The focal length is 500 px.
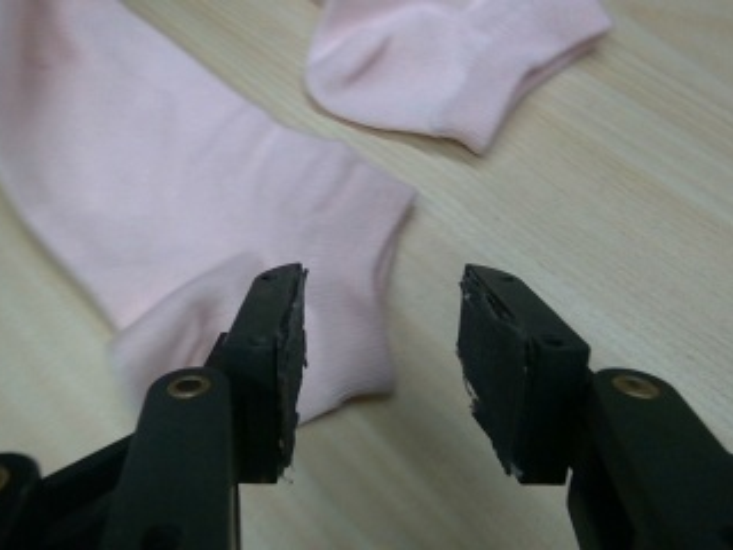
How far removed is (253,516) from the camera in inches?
4.94

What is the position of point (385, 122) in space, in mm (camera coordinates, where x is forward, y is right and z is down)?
(160, 6, -49)

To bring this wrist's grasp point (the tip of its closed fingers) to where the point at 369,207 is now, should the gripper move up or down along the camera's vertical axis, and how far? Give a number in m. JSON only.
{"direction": "up", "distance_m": 0.027}

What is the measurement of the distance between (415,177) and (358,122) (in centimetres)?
2.7

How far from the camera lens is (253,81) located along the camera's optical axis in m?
0.170

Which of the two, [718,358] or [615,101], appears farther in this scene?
[615,101]

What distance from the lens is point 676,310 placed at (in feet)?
0.461

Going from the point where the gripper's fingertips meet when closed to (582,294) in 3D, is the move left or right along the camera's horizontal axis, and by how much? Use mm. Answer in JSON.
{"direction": "right", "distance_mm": 58}

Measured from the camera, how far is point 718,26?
0.171 meters

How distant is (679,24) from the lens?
0.172 meters

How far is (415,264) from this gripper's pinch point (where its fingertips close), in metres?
0.037

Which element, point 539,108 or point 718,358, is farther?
point 539,108

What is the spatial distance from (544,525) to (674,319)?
66 mm

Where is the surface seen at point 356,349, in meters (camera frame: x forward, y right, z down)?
(0.139, -0.003, 0.021)

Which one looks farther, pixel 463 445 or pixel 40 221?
pixel 40 221

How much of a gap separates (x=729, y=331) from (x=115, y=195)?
0.604ft

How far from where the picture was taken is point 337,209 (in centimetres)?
15.3

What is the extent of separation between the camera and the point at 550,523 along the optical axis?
0.408 ft

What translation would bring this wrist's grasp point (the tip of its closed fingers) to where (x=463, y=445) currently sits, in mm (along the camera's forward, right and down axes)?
(18, 22, 38)

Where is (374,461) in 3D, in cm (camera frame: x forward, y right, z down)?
(12.9, 0.2, 4.8)

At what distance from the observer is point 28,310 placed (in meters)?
0.145

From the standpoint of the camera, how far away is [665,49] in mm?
169

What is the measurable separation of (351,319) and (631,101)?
0.114 metres

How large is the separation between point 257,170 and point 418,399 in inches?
3.38

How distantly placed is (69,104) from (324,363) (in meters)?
0.130
